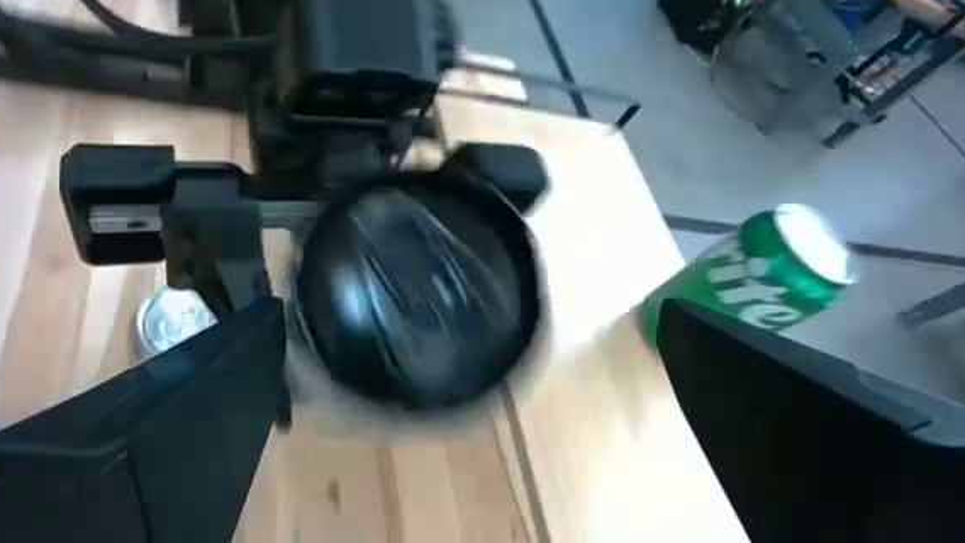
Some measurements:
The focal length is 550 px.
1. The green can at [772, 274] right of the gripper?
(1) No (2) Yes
2
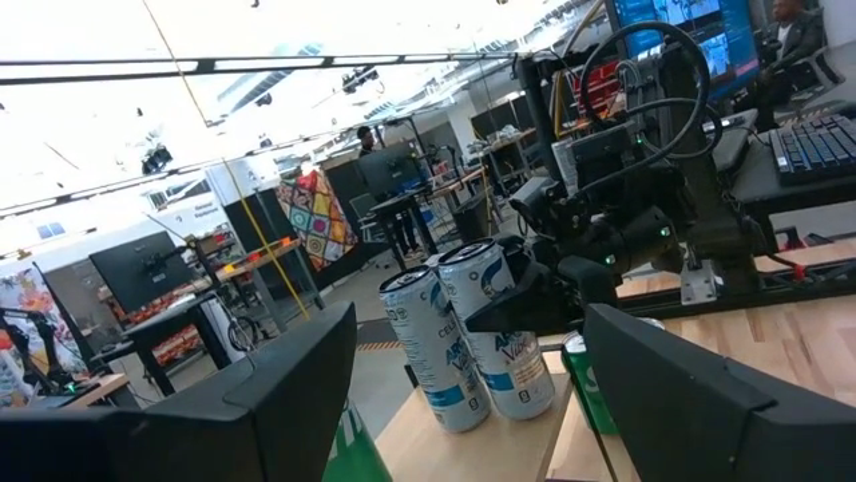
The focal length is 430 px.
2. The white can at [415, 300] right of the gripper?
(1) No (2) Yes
1
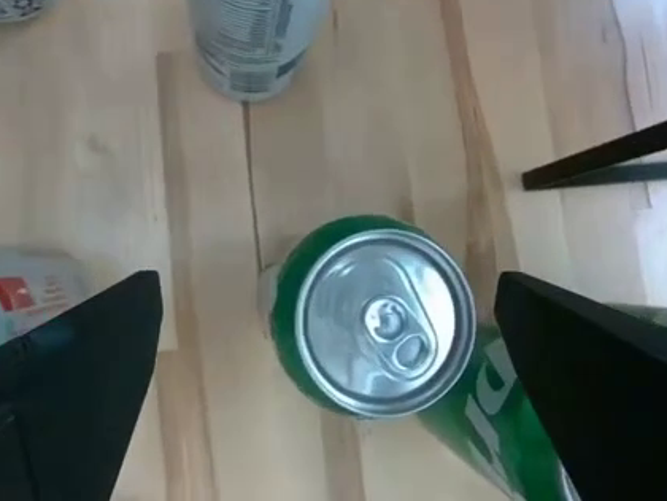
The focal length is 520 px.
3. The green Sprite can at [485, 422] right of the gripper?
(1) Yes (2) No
1
